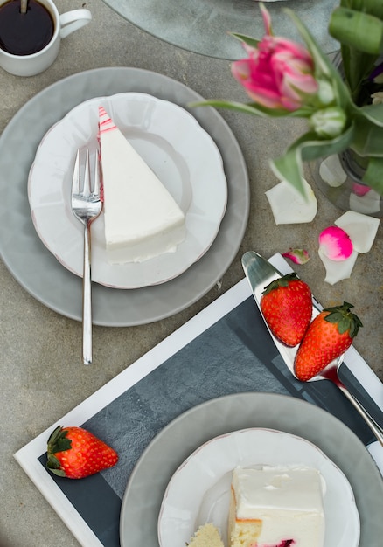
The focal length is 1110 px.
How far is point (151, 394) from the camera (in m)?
0.916
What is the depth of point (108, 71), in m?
0.922
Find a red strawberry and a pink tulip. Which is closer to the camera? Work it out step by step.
Red strawberry: at (325, 340), depth ≈ 88.1 cm
Pink tulip: at (276, 72), depth ≈ 64.3 cm
Comparison: 64.3 < 88.1
Closer to the camera: pink tulip
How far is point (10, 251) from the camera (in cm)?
90.0
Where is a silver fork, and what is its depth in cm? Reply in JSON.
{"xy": [86, 217], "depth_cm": 90.4}
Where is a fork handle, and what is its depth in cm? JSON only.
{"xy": [86, 301], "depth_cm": 88.5}
